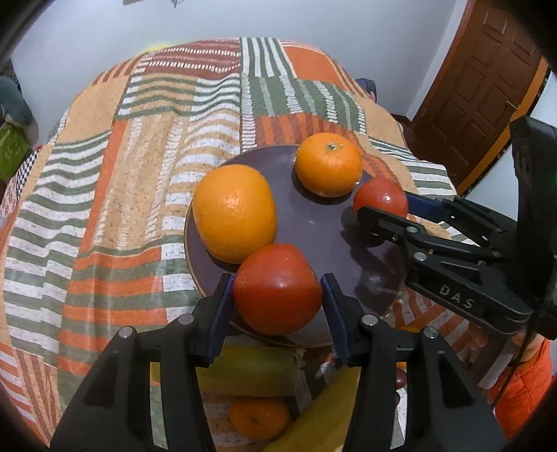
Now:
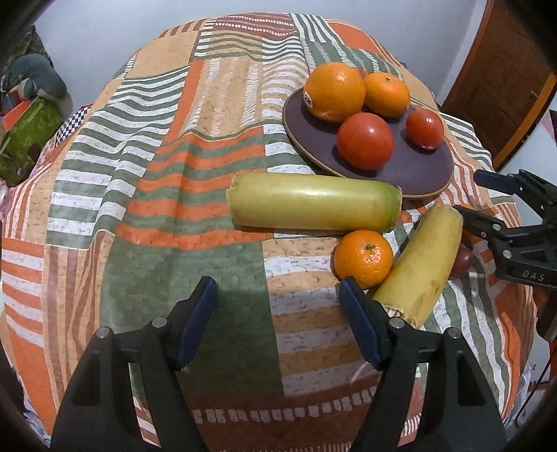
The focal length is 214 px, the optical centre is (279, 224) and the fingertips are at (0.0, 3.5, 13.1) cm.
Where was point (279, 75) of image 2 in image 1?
[196, 146]
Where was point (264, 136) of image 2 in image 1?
[162, 263]
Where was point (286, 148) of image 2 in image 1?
[184, 282]
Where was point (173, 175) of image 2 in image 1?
[85, 309]
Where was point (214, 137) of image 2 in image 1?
[121, 252]
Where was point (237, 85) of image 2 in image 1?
[152, 162]
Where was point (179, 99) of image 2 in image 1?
[96, 184]
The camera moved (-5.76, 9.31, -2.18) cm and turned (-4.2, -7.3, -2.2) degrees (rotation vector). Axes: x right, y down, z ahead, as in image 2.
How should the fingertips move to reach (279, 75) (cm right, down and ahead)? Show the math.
In image 1: (196, 146)
Lens distortion: too large to triangulate
Depth by eye ≈ 23.4 cm
Right of the camera ≈ -0.1 cm
Down from the camera ≈ -19.7 cm
Offset = (right, down, depth) - fingertips = (-0.1, -19.7, 23.4) - (0.0, 3.5, 13.1) = (-0.1, -23.2, 10.3) cm
Between the fingers? no
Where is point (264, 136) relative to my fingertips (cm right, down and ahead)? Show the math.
In image 1: (162, 263)
Lens distortion: too large to triangulate
Depth by eye ≈ 17.7 cm
Right of the camera ≈ -1.3 cm
Down from the camera ≈ -7.7 cm
Offset = (right, down, depth) - fingertips = (-1.3, -7.7, 17.7) - (0.0, 3.5, 13.1) = (-1.3, -11.2, 4.6) cm
Between the fingers? no
